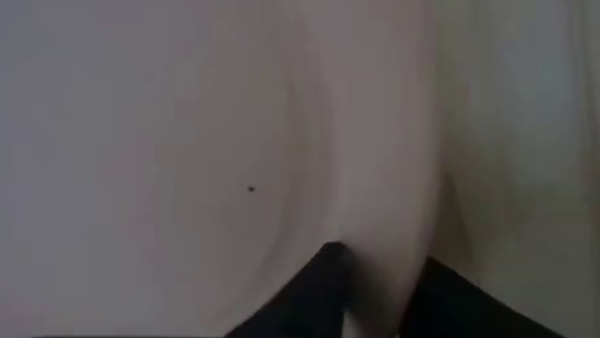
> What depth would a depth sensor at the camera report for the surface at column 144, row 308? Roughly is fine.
119 mm from the camera.
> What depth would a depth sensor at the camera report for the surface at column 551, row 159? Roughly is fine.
Close to 87 mm.
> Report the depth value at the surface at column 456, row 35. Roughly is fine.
Estimated at 88 mm.
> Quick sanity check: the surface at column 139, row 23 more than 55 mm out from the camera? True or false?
True
